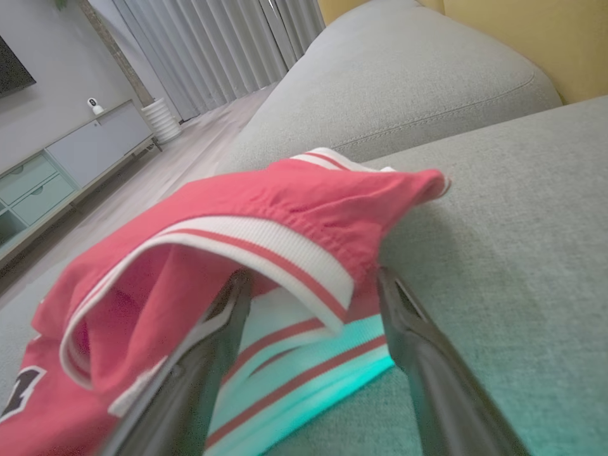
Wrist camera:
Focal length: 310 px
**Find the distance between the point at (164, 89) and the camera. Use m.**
3.724 m

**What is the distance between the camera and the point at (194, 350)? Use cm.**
7.4 cm

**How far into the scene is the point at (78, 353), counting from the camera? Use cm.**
9.4 cm

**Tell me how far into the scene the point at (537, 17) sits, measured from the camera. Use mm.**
451 mm

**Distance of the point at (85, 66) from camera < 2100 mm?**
no

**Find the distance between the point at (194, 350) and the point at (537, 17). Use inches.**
24.5 in

